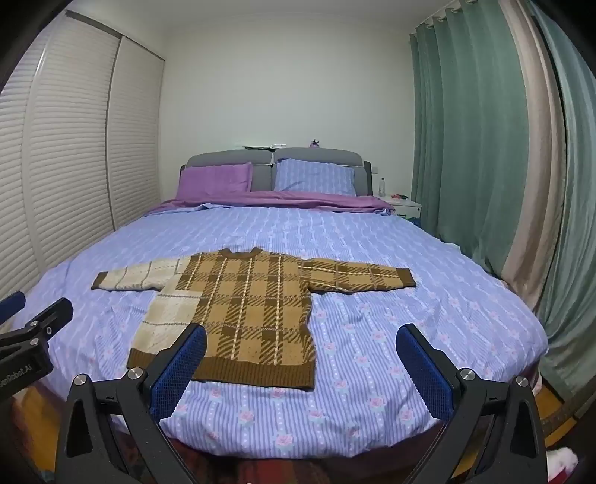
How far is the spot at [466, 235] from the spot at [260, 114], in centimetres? My estimate is 211.0 cm.
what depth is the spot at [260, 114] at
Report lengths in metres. The camera is 1.930 m from the spot at [260, 114].
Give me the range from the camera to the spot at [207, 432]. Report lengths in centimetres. About 21.5 cm.
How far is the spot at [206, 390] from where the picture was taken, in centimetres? Roughly 28.5 cm from the viewpoint.
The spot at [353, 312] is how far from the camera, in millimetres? About 448 mm.
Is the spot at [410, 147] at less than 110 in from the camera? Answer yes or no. yes
